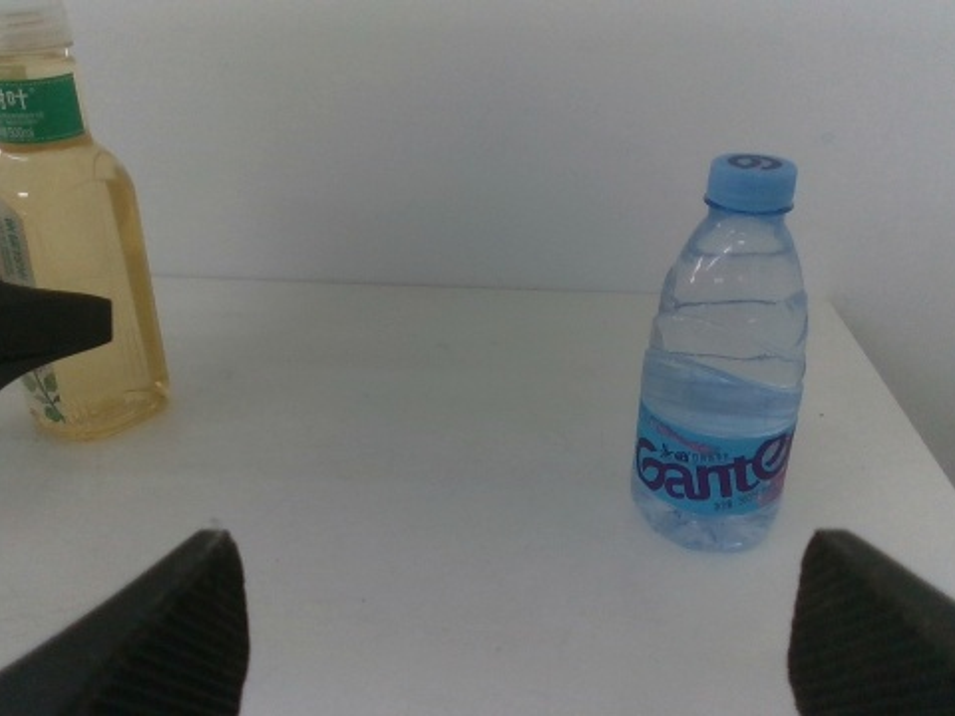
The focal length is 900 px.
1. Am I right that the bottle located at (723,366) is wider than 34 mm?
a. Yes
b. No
a
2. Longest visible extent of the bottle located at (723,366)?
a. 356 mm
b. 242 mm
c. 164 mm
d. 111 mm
c
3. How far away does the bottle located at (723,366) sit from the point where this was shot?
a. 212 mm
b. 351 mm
b
